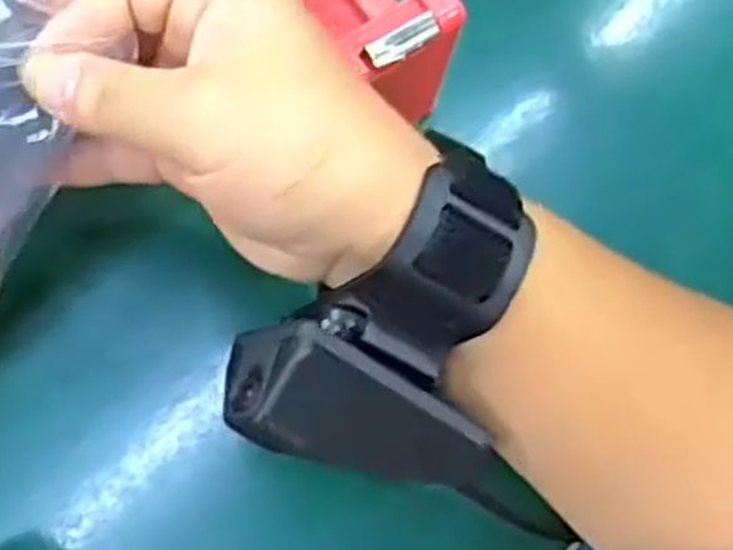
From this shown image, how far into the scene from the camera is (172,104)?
9.45 inches

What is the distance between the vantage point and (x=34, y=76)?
0.250 metres

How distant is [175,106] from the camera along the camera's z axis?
0.787 ft

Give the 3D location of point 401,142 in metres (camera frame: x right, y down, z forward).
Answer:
(0.008, -0.035, 0.255)

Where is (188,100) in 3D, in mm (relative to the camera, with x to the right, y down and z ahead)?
(-44, -43, 240)

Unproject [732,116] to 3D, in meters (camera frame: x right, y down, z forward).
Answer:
(0.137, -0.062, 0.396)

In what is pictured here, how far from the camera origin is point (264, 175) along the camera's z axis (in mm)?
236

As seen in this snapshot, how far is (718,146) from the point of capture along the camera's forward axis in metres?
0.397

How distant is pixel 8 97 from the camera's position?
0.255m

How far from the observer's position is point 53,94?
25.2 cm

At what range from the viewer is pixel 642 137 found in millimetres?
419

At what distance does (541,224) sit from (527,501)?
0.090m

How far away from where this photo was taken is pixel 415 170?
250 mm

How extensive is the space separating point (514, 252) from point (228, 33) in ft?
0.300
